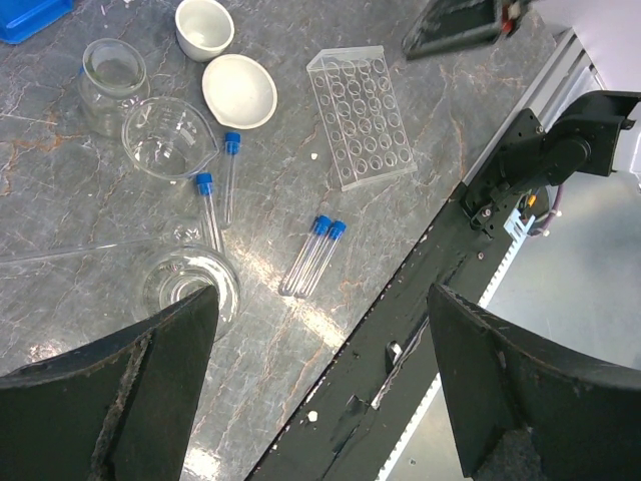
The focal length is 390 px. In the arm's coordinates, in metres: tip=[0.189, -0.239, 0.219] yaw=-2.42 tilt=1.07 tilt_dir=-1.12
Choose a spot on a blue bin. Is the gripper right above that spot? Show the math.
Blue bin: at (23, 17)
Where the gripper would land: (215, 291)
Gap right in the picture ≈ -0.144 m
Gap up in the picture ≈ 0.189 m
Picture right, in the arm's axes = (cos(yaw), sin(yaw)) = (cos(-2.42), sin(-2.42)) = (-0.751, -0.661)
Picture up, in the arm's axes = (-sin(yaw), cos(yaw)) = (0.661, -0.751)
Move = gap right × picture right + gap up × picture up = -0.144 × (-0.751, -0.661) + 0.189 × (0.661, -0.751) = (0.233, -0.047) m
Goal = tip + move = (0.189, -0.239) + (0.233, -0.047) = (0.422, -0.286) m
Distance to move = √(0.233² + (-0.047)²) = 0.238 m
Lined up (within 0.02 m)? 0.238 ≥ 0.02, so no
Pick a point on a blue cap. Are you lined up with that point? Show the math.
Blue cap: at (232, 137)
Where the gripper would land: (215, 291)
Gap right in the picture ≈ 0.007 m
Gap up in the picture ≈ 0.134 m
Picture right, in the arm's axes = (cos(yaw), sin(yaw)) = (cos(-2.42), sin(-2.42)) = (-0.751, -0.661)
Picture up, in the arm's axes = (-sin(yaw), cos(yaw)) = (0.661, -0.751)
Move = gap right × picture right + gap up × picture up = 0.007 × (-0.751, -0.661) + 0.134 × (0.661, -0.751) = (0.083, -0.105) m
Goal = tip + move = (0.189, -0.239) + (0.083, -0.105) = (0.272, -0.344) m
Distance to move = √(0.083² + (-0.105)²) = 0.134 m
Lined up (within 0.02 m)? 0.134 ≥ 0.02, so no
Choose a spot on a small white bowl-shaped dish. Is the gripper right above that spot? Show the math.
Small white bowl-shaped dish: at (238, 89)
Where the gripper would land: (215, 291)
Gap right in the picture ≈ 0.010 m
Gap up in the picture ≈ 0.176 m
Picture right, in the arm's axes = (cos(yaw), sin(yaw)) = (cos(-2.42), sin(-2.42)) = (-0.751, -0.661)
Picture up, in the arm's axes = (-sin(yaw), cos(yaw)) = (0.661, -0.751)
Move = gap right × picture right + gap up × picture up = 0.010 × (-0.751, -0.661) + 0.176 × (0.661, -0.751) = (0.109, -0.139) m
Goal = tip + move = (0.189, -0.239) + (0.109, -0.139) = (0.298, -0.378) m
Distance to move = √(0.109² + (-0.139)²) = 0.177 m
Lined up (within 0.02 m)? 0.177 ≥ 0.02, so no
